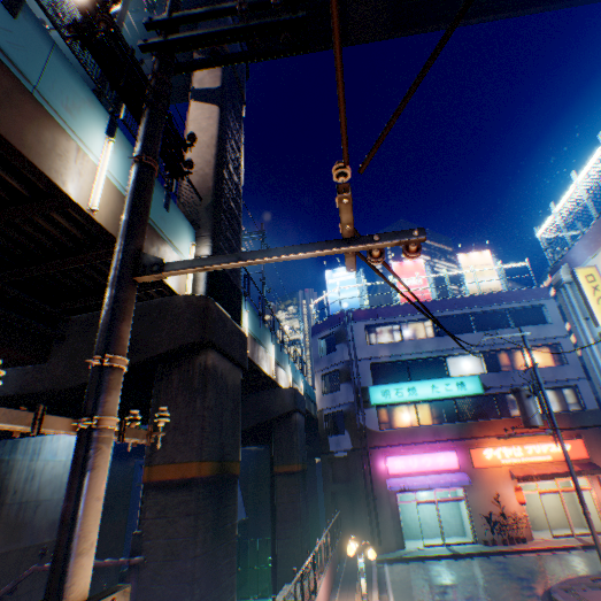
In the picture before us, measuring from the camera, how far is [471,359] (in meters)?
27.0

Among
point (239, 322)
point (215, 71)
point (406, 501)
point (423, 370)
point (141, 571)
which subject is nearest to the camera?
point (141, 571)

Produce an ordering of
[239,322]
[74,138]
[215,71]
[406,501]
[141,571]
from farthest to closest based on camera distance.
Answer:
[406,501]
[215,71]
[239,322]
[141,571]
[74,138]

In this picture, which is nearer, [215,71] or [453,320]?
[215,71]

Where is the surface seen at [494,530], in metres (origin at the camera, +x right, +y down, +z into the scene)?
(11.77, 13.77, 22.69)

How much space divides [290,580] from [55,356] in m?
16.8

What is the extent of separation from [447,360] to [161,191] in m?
23.9

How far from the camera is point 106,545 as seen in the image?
22912 mm

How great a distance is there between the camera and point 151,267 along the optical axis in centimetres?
285

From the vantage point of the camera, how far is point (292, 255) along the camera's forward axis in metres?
2.70

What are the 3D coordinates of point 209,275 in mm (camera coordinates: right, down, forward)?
(-2721, -806, 11229)

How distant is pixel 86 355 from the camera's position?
10103 mm

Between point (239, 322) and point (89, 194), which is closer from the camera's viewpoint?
point (89, 194)

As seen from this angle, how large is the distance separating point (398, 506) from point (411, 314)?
13.0 meters

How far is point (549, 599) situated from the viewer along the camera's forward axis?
13854 millimetres

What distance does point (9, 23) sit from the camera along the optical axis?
5.59 m

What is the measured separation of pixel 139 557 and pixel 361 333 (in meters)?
22.8

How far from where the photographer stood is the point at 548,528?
24.7m

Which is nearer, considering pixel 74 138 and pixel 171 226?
pixel 74 138

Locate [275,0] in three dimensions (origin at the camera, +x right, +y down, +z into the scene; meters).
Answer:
(-0.25, -3.02, 3.51)

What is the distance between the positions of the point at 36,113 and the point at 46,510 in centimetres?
1682

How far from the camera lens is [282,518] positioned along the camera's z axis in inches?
815

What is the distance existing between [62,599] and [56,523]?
19096 millimetres
